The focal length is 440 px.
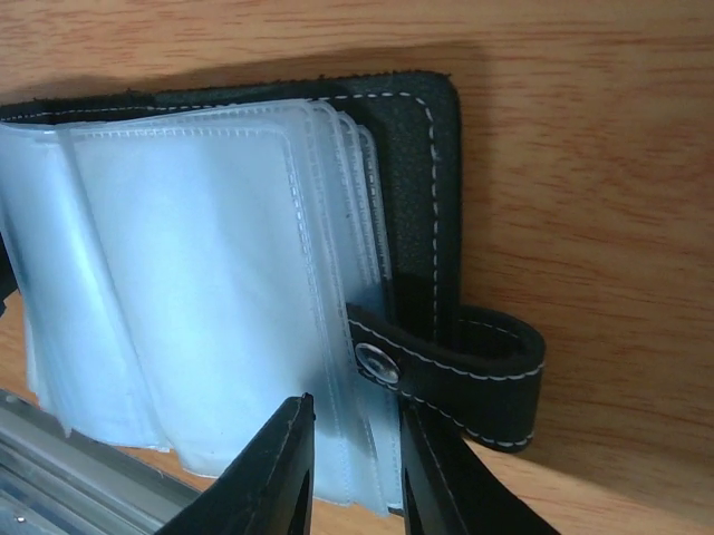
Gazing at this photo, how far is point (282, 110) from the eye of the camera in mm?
71

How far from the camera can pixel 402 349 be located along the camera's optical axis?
0.073m

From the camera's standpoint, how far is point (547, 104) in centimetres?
6.2

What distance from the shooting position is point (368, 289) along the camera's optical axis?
3.12 inches

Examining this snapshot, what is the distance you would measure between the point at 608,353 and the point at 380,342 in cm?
3.8

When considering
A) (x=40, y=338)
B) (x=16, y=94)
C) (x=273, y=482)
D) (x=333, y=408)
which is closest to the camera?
(x=273, y=482)

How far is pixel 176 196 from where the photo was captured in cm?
8.6

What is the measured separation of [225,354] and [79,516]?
0.229 meters

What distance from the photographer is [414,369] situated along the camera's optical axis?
73 millimetres

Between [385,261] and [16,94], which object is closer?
[385,261]

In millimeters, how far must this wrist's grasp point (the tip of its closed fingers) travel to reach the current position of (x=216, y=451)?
46

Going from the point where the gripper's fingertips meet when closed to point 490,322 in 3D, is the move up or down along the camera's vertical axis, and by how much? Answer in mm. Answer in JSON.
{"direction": "up", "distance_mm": 24}

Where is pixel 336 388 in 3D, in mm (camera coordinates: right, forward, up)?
(-4, 89, -25)

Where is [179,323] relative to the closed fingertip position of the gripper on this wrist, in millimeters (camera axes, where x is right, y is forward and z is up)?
(-41, 6, 20)

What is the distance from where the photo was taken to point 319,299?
8.1 cm

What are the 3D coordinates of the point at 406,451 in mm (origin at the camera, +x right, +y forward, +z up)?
(10, 84, -36)

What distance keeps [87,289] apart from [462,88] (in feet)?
0.340

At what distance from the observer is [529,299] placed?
7.5 cm

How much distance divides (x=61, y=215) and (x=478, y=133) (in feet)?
0.319

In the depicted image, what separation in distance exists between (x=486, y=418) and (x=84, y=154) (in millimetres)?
96

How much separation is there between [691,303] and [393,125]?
0.052 meters

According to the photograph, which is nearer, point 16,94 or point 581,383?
point 581,383

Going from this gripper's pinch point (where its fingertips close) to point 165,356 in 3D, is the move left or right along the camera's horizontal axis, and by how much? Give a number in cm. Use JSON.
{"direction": "left", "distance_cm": 4.7}

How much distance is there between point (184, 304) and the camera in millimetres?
98

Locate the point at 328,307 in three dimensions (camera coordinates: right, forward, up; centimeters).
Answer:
(-0.5, 8.2, -0.8)

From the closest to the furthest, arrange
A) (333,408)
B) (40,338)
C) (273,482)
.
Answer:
(273,482)
(333,408)
(40,338)

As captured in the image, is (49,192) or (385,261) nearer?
(385,261)
